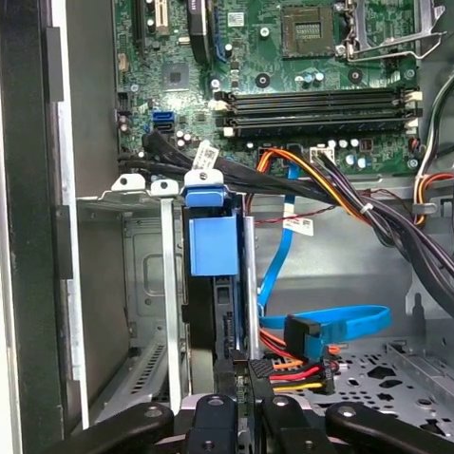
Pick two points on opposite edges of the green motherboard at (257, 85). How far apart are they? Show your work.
Real size ≈ 24.2 cm
Endpoints: (117, 84), (415, 88)
Apparent size = √((415 − 117)² + (88 − 84)²) = 298 px
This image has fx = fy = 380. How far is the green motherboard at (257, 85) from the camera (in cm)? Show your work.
Distance from the camera = focal length × real size ÷ apparent size = 380 × 24.2 ÷ 298 = 30.9 cm
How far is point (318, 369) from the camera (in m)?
0.179
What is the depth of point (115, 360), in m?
0.272
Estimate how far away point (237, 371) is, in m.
0.150
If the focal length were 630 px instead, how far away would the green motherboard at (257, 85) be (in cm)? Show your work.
Distance from the camera = focal length × real size ÷ apparent size = 630 × 24.2 ÷ 298 = 51.2 cm
